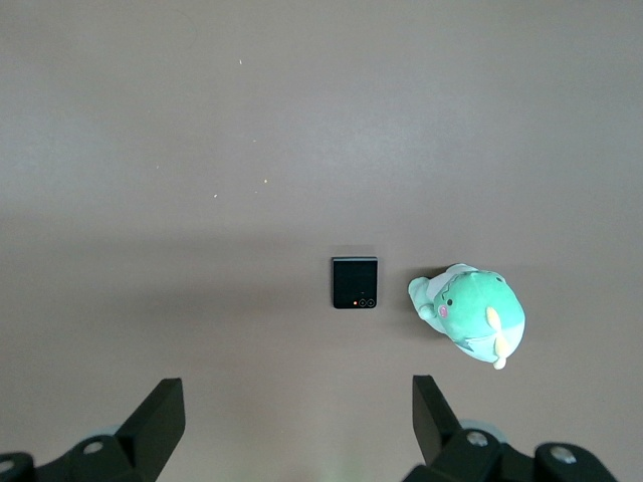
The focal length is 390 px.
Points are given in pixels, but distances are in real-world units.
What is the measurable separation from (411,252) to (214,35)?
444 mm

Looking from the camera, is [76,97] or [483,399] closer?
[76,97]

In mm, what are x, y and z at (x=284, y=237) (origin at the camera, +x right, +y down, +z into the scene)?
(-62, -8, 618)

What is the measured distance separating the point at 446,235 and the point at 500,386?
0.933 ft

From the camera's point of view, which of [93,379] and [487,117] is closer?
[487,117]

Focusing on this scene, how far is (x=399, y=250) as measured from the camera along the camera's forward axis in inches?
24.59

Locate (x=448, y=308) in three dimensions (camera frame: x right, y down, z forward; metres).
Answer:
(0.154, 0.082, 0.480)

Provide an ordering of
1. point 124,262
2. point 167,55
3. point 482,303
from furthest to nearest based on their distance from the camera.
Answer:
point 124,262, point 167,55, point 482,303

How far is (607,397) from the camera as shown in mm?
673

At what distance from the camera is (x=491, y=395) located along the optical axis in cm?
66.8

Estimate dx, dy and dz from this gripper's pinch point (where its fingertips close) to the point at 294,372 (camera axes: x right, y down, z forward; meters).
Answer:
(-0.038, 0.158, 0.490)

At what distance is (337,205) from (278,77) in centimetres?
21.0

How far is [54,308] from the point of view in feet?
2.059

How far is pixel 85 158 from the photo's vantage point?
0.592 meters

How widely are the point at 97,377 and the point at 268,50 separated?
596mm

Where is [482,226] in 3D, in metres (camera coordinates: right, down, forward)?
(0.255, -0.026, 0.621)

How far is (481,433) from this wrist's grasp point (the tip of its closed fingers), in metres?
0.081

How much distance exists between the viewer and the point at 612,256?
2.076 ft

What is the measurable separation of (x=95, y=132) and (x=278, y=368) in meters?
0.471

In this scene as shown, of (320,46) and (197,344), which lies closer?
(320,46)

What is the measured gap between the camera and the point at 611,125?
23.59 inches

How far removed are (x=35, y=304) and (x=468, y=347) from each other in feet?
2.175

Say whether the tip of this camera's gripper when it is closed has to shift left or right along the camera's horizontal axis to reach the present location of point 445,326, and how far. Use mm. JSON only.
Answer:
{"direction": "right", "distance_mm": 165}

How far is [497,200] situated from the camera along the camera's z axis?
615 millimetres

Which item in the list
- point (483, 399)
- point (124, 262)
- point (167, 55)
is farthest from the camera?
point (483, 399)

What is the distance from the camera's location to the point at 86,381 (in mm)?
648

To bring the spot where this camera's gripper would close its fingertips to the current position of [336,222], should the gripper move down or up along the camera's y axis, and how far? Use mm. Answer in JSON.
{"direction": "up", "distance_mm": 92}
